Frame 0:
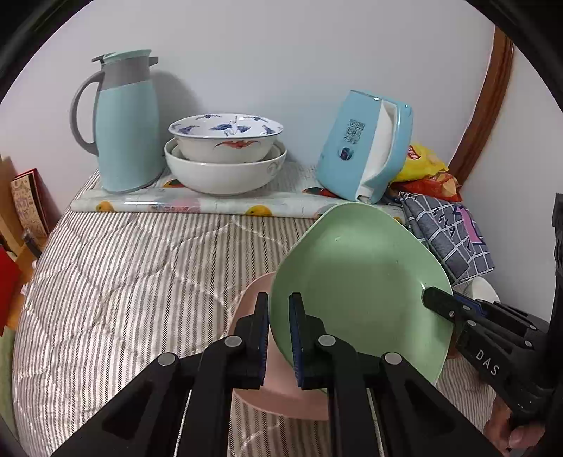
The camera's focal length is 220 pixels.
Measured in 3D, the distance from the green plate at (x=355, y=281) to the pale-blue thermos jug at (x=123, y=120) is 14.1 inches.
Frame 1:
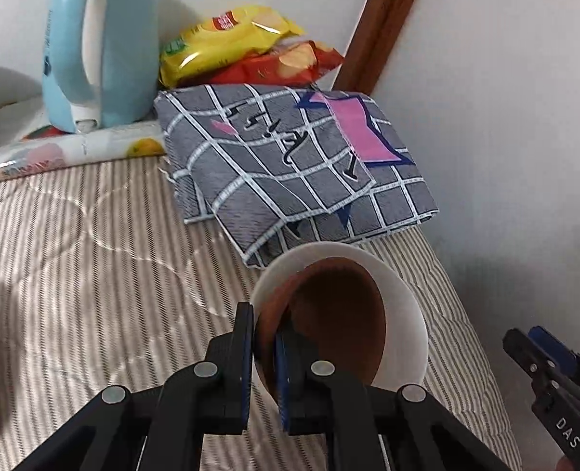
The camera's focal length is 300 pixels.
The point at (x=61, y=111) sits 8.6 inches from the camera.
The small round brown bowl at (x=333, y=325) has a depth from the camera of 5.1 inches.
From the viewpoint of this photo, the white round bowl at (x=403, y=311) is 7.6 inches away.
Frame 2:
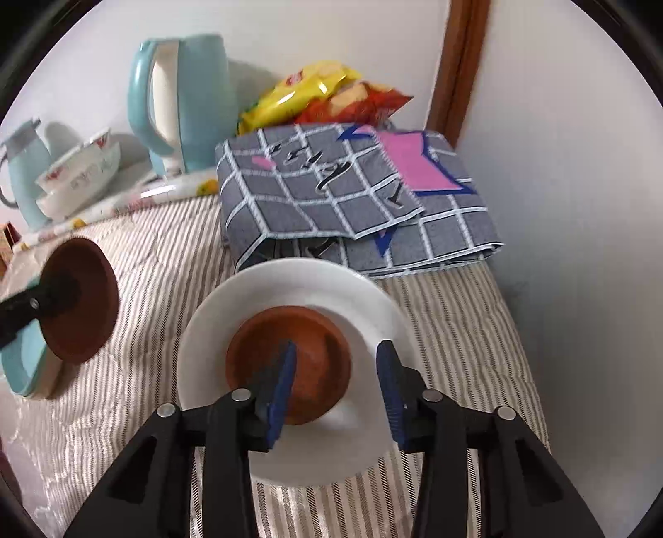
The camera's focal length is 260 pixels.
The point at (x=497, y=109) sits 10.8 inches from the camera.
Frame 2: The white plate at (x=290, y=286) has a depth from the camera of 6.0 inches.
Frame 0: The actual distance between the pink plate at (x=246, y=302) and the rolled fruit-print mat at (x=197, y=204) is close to 6.4 inches.
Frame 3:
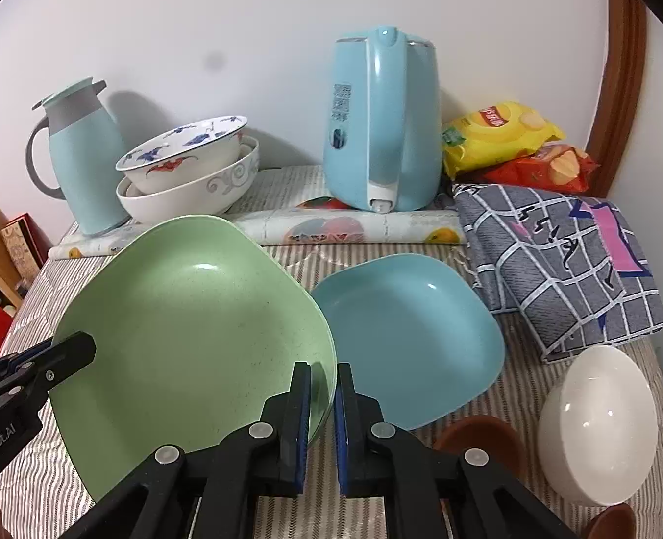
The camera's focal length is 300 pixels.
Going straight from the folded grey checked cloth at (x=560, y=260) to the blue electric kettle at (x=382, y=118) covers 8.7 inches.
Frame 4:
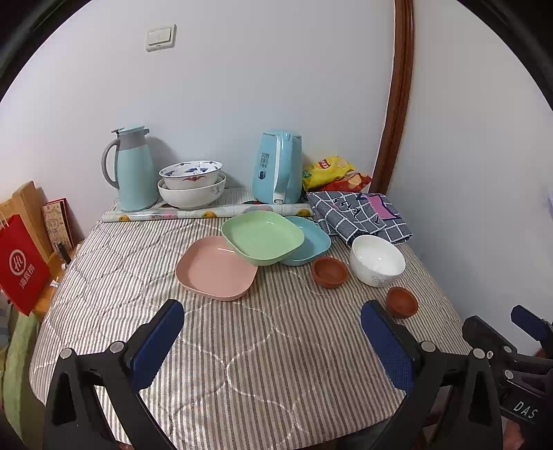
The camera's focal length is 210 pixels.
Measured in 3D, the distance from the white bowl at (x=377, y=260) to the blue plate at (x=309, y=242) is 6.2 inches.
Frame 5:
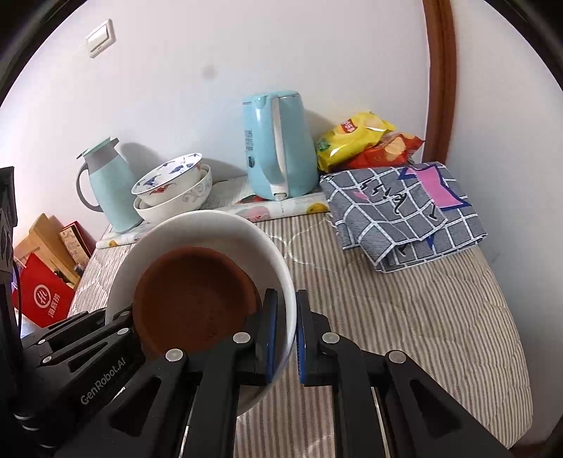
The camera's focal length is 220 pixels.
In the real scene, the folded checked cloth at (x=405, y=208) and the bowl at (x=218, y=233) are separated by 11.9 inches, point to point.
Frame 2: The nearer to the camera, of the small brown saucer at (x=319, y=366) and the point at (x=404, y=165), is the small brown saucer at (x=319, y=366).
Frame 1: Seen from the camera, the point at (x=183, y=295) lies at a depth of 8.0 inches.
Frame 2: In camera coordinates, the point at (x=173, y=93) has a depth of 7.5 inches.
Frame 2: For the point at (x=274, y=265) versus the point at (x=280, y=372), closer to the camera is the point at (x=280, y=372).
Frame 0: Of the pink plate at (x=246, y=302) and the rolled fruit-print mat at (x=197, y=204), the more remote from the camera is the rolled fruit-print mat.
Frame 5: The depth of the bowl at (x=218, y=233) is 5.3 inches.
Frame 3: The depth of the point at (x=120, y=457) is 4.0 inches.
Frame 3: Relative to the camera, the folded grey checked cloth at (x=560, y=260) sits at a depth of 9.5 inches.
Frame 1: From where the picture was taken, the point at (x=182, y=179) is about 9.1 inches away.
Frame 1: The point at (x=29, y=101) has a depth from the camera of 10.5 inches.
